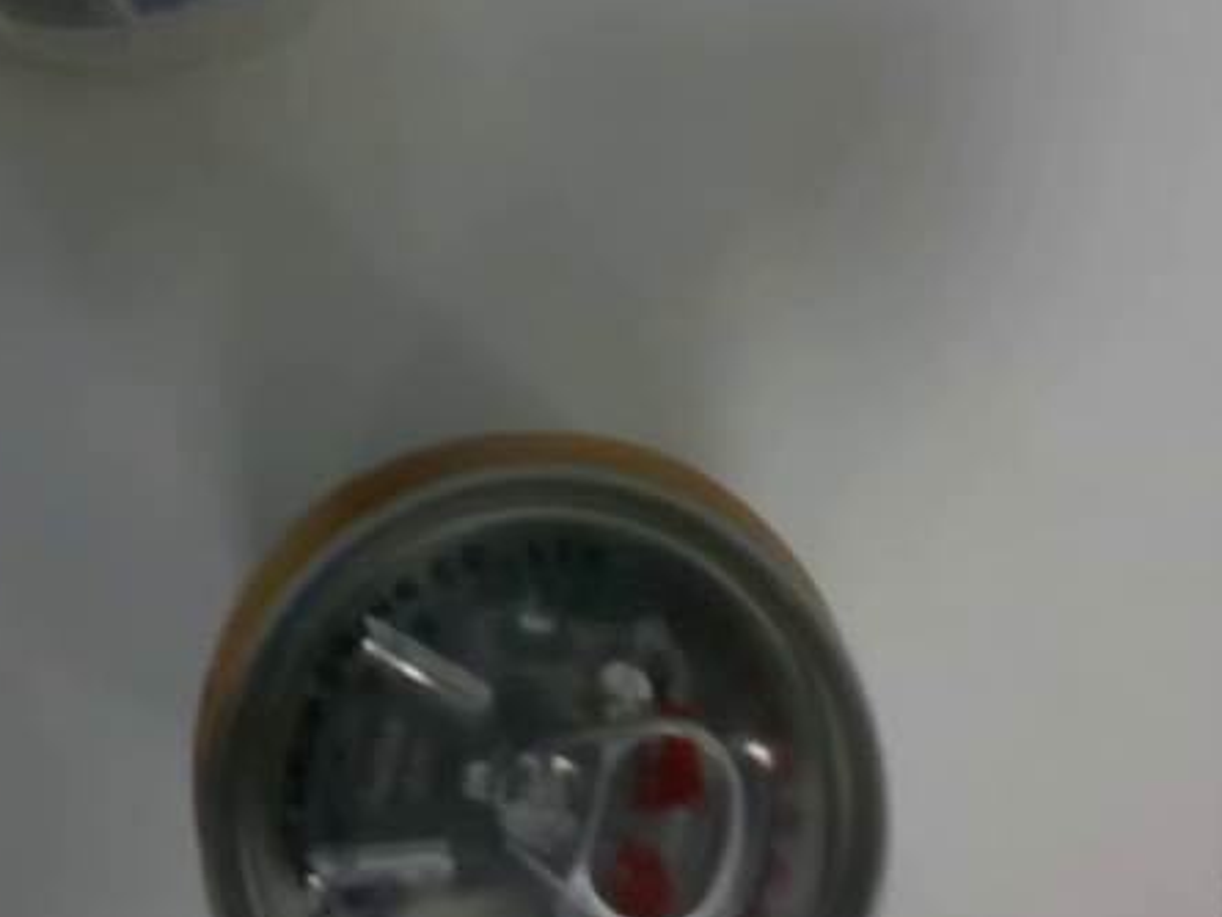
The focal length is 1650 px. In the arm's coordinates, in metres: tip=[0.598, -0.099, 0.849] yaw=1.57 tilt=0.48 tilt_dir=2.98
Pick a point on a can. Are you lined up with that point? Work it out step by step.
Can: pixel (543, 783)
Going straight down, the gripper lands at: (550, 772)
Error right in the picture ≈ -0.001 m
Error up in the picture ≈ -0.001 m
Picture right, in the arm's axes = (cos(yaw), sin(yaw)) = (cos(1.57), sin(1.57)) = (0.001, 1.000)
Picture up, in the arm's axes = (-sin(yaw), cos(yaw)) = (-1.000, 0.001)
Move = error right × picture right + error up × picture up = -0.001 × (0.001, 1.000) + (-0.001) × (-1.000, 0.001) = (0.001, -0.001) m
New position = tip + move = (0.598, -0.099) + (0.001, -0.001) = (0.599, -0.100) m
Length of the move = √(0.001² + (-0.001)²) = 0.001 m
Lined up (within 0.02 m)? 0.001 < 0.02, so yes
